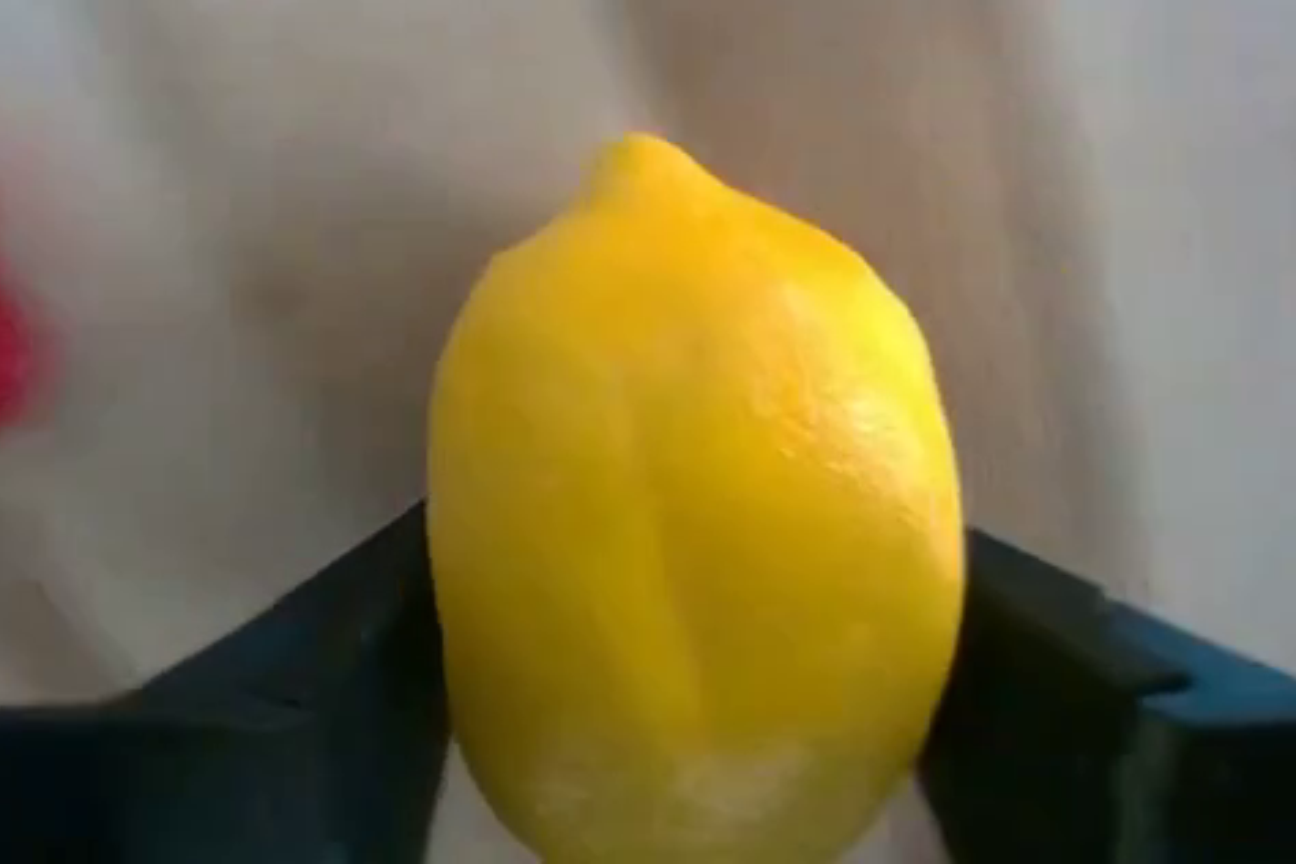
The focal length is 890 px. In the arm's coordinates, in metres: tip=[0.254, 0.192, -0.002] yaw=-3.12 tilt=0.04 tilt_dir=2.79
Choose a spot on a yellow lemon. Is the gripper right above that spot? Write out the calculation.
Yellow lemon: pixel (695, 509)
Spot straight below the gripper: (681, 526)
Gap right in the picture ~ -0.004 m
Gap up in the picture ~ 0.022 m
Picture right, in the arm's axes = (cos(yaw), sin(yaw)) = (cos(-3.12), sin(-3.12)) = (-1.000, -0.022)
Picture up, in the arm's axes = (-sin(yaw), cos(yaw)) = (0.022, -1.000)
Move = gap right * picture right + gap up * picture up = -0.004 * (-1.000, -0.022) + 0.022 * (0.022, -1.000) = (0.004, -0.022) m
Target = tip + move = (0.254, 0.192) + (0.004, -0.022) = (0.258, 0.170) m
Distance to move = sqrt(0.004**2 + (-0.022)**2) = 0.022 m
Lined up (within 0.02 m)? 0.022 >= 0.02, so no
